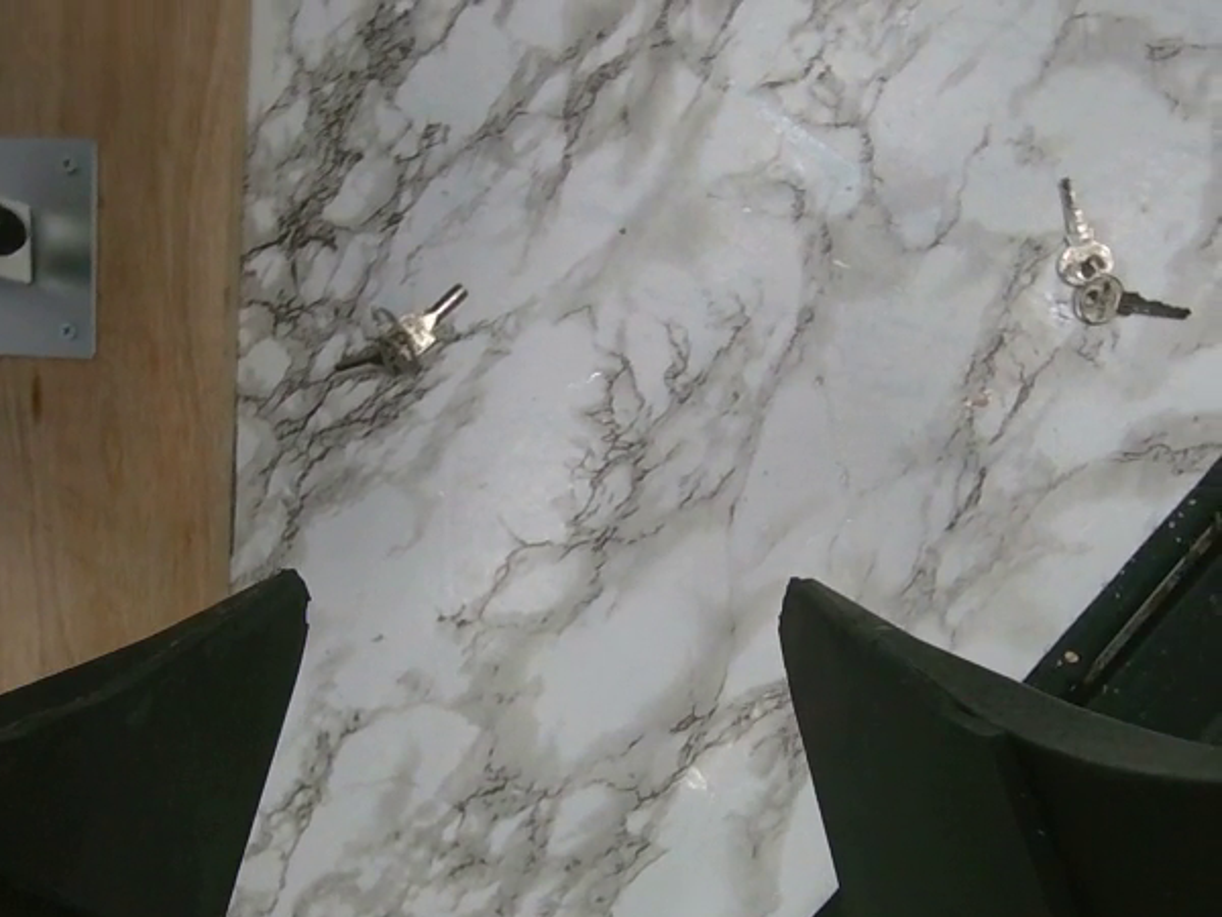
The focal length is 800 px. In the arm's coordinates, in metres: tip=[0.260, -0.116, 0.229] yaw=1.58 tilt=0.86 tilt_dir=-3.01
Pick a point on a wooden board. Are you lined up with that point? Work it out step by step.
Wooden board: pixel (74, 479)
Spot straight below the gripper: (627, 527)
Gap right in the image ~ -0.265 m
Gap up in the image ~ 0.021 m
Image right, in the arm's axes = (cos(yaw), sin(yaw)) = (cos(1.58), sin(1.58)) = (-0.009, 1.000)
Image up, in the arm's axes = (-sin(yaw), cos(yaw)) = (-1.000, -0.009)
Move = gap right * image right + gap up * image up = -0.265 * (-0.009, 1.000) + 0.021 * (-1.000, -0.009) = (-0.019, -0.265) m
Target = tip + move = (0.260, -0.116) + (-0.019, -0.265) = (0.241, -0.381) m
Distance to move = sqrt((-0.019)**2 + (-0.265)**2) = 0.266 m
Lined up (within 0.02 m)? 0.266 >= 0.02, so no
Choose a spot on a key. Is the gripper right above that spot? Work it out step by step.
Key: pixel (1084, 259)
Spot straight below the gripper: (627, 527)
Gap right in the image ~ 0.191 m
Gap up in the image ~ 0.112 m
Image right, in the arm's axes = (cos(yaw), sin(yaw)) = (cos(1.58), sin(1.58)) = (-0.009, 1.000)
Image up, in the arm's axes = (-sin(yaw), cos(yaw)) = (-1.000, -0.009)
Move = gap right * image right + gap up * image up = 0.191 * (-0.009, 1.000) + 0.112 * (-1.000, -0.009) = (-0.114, 0.190) m
Target = tip + move = (0.260, -0.116) + (-0.114, 0.190) = (0.146, 0.074) m
Distance to move = sqrt((-0.114)**2 + 0.190**2) = 0.222 m
Lined up (within 0.02 m)? 0.222 >= 0.02, so no
